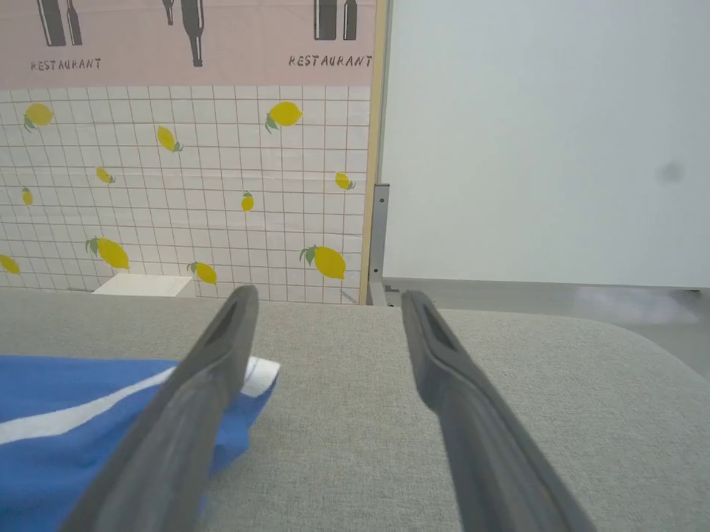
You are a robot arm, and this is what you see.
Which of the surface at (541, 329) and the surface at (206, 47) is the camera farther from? The surface at (206, 47).
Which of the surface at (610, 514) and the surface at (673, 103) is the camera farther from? The surface at (673, 103).
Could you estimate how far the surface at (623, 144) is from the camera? About 97.9 cm.
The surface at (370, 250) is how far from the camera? About 95.6 cm.
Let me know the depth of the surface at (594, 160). About 99.4 cm.
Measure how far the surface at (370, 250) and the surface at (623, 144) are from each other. About 69.6 cm.
